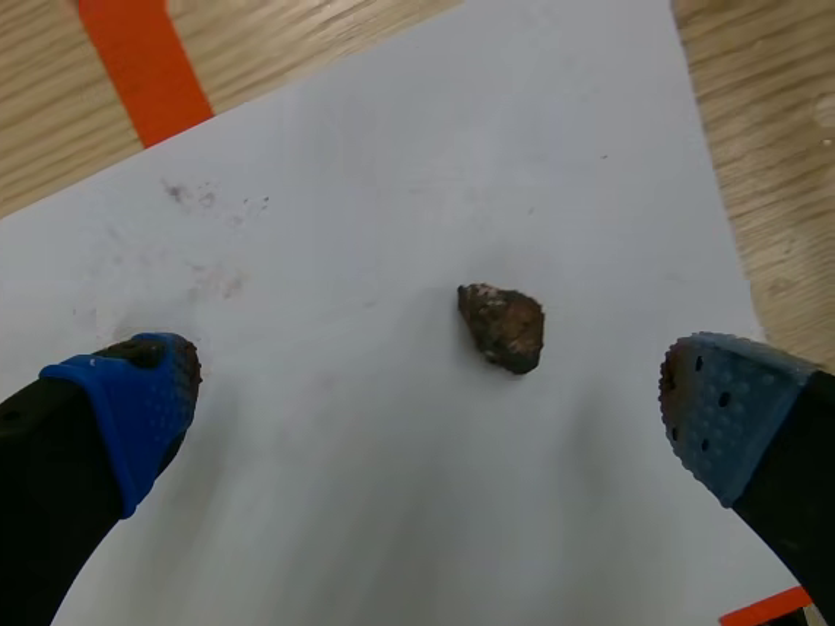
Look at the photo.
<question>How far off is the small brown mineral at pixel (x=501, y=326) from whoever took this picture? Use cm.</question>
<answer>Maybe 14 centimetres.</answer>
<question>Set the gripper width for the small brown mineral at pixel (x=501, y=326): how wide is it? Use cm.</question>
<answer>The small brown mineral at pixel (x=501, y=326): about 2 centimetres.</answer>
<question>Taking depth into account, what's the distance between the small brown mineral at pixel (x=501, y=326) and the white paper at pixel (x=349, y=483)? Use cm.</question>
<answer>Just about 6 centimetres.</answer>
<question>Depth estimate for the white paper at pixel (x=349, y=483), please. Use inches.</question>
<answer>It's roughly 7 inches from the lens.</answer>
